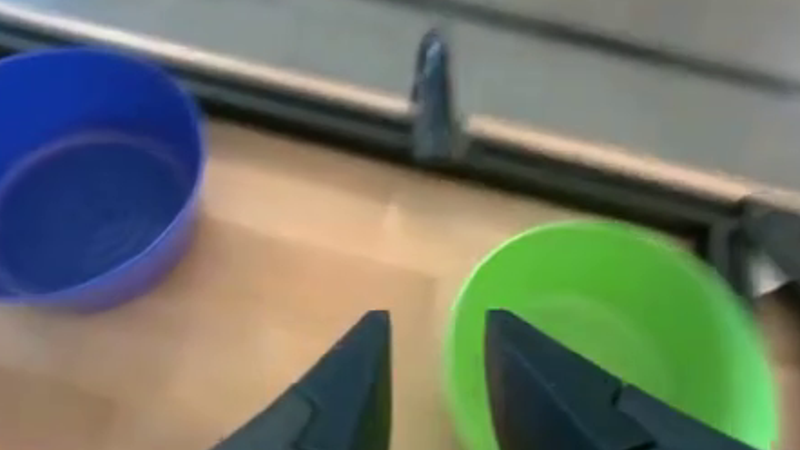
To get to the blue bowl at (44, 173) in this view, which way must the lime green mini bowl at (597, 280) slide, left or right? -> left
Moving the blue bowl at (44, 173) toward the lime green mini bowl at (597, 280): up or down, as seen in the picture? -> down
